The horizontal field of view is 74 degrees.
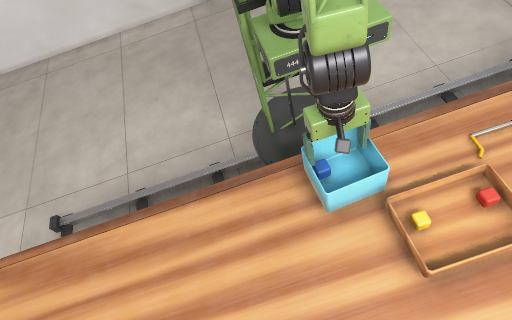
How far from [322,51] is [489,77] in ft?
5.486

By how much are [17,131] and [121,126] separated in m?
0.789

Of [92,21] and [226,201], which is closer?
[226,201]

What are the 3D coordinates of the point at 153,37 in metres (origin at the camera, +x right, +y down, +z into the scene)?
(-0.771, -0.921, 2.554)

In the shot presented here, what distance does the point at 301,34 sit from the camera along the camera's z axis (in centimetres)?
48.4

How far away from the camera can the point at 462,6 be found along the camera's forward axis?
2.062m

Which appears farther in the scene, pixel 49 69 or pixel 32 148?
pixel 49 69

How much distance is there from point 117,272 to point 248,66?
1.655m

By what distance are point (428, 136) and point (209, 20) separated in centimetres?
212.9

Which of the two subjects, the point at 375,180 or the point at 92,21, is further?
the point at 92,21

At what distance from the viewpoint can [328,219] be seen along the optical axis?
2.401 ft

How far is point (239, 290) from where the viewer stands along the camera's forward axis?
68.9 centimetres

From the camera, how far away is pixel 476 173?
70.7 centimetres

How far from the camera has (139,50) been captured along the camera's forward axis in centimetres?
250.0

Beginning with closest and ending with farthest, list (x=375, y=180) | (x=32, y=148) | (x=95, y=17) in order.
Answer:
(x=375, y=180) < (x=32, y=148) < (x=95, y=17)

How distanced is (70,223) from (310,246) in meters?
1.497

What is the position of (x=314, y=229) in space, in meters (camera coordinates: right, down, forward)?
(0.125, 0.149, 0.726)

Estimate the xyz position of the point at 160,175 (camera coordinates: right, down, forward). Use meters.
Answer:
(-0.515, 0.084, 1.831)

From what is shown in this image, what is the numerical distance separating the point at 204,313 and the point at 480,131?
71.3 cm

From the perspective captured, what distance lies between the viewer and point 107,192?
6.041 ft

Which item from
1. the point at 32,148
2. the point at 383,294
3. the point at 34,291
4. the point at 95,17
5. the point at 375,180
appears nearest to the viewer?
the point at 383,294

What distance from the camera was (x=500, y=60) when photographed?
1.786 metres

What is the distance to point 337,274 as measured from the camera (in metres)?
0.667
